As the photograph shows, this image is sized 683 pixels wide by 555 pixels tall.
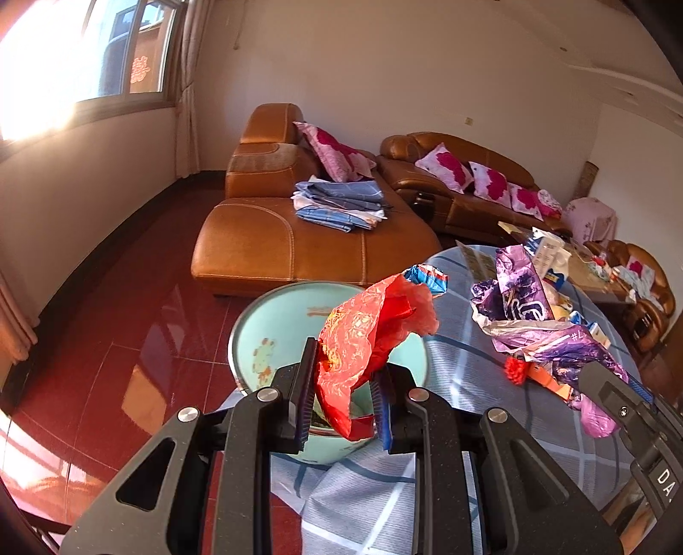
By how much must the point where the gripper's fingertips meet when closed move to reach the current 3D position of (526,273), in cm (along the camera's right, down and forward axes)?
(11.3, -3.9, 0.2)

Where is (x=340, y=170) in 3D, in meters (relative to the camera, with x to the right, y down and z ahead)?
(-0.006, -0.636, 1.424)

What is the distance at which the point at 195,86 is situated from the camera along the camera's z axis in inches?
69.28

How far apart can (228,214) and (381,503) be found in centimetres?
101.7

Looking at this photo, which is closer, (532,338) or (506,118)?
(532,338)

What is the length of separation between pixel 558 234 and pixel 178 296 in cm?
329.9

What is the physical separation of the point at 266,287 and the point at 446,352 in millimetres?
731

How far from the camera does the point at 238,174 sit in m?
1.085

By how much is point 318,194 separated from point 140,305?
0.966 metres

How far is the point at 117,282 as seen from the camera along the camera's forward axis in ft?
3.375

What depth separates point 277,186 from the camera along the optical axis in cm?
114.0

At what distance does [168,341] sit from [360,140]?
95.78 inches

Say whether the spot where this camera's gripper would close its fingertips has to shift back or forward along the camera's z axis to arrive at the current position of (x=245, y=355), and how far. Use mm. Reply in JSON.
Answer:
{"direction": "forward", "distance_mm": 159}

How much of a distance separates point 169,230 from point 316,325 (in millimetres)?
1660

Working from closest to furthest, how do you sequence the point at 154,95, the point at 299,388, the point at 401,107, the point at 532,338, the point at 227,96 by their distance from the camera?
the point at 299,388 < the point at 532,338 < the point at 154,95 < the point at 227,96 < the point at 401,107

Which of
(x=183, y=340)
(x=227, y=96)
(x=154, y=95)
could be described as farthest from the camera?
(x=227, y=96)

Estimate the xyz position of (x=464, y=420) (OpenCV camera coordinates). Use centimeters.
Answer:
(3.9, 4.5, 6.9)

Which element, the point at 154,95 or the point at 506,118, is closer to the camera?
the point at 154,95

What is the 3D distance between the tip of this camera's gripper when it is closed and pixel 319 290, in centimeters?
23.9

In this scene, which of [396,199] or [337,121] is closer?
[396,199]

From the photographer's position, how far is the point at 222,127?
209.9 cm

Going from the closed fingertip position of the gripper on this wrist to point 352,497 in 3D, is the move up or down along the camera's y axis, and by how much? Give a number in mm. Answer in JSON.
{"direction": "down", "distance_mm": 214}

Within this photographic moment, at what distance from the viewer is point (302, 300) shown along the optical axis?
365mm

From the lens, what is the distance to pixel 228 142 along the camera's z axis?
2.204m

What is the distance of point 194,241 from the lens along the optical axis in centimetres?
143.7

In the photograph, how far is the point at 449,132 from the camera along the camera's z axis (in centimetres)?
237.9

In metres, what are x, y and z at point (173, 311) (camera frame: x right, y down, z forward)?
(-0.736, 0.135, 0.979)
